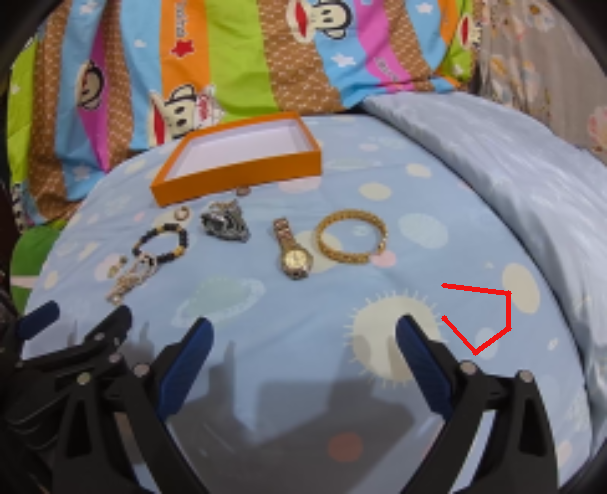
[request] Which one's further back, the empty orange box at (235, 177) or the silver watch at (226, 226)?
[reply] the empty orange box
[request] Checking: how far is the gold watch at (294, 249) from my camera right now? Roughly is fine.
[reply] 18 centimetres
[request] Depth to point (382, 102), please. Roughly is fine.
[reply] 41 centimetres
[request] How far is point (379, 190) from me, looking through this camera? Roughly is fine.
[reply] 24 centimetres
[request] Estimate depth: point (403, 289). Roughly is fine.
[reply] 16 centimetres
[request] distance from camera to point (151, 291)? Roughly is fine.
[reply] 17 centimetres
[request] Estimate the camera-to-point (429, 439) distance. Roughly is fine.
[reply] 9 centimetres
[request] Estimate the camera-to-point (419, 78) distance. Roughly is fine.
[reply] 50 centimetres
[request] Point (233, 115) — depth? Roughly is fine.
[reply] 48 centimetres
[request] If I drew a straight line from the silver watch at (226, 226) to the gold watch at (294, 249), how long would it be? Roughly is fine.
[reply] 7 centimetres
